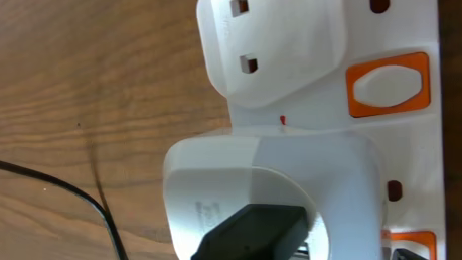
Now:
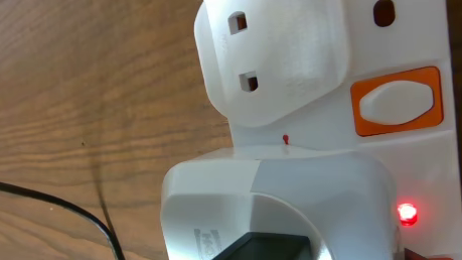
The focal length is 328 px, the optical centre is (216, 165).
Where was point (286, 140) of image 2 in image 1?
[283, 120]
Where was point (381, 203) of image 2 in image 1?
[371, 178]
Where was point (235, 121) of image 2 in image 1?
[233, 101]
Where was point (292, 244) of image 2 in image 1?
[289, 213]
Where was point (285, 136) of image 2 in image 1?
[282, 117]
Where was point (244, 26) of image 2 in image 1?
[245, 9]
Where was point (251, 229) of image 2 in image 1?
[251, 200]
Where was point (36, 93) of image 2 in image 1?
[31, 72]
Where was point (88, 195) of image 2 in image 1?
[83, 175]
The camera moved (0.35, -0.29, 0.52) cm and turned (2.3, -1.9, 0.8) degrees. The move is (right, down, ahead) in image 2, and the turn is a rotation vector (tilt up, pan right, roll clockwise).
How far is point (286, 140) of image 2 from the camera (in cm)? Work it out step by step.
Match in image 1: (283, 120)
Lens distortion: small
Corrected for the turn = (283, 120) rotated by (-2.3, 1.9, -0.8) degrees = (294, 132)
Parallax in x = 294 - 286 = 8 px, too small to triangulate
Depth ≈ 10.6 cm
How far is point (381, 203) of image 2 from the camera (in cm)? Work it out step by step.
Match in image 1: (371, 178)
Lens distortion: small
Corrected for the turn = (371, 178) rotated by (-2.3, 1.9, -0.8) degrees = (385, 189)
Parallax in y = 189 - 203 = -14 px
Pixels from centre = 189 - 165 = 24 px
Depth = (focal length * move down - pixels from centre * move ahead) / parallax = (328 * (-0.29) - 24 * 0.52) / (-14) = (-95.12 - 12.48) / (-14) = -107.6 / (-14) = 7.7 cm
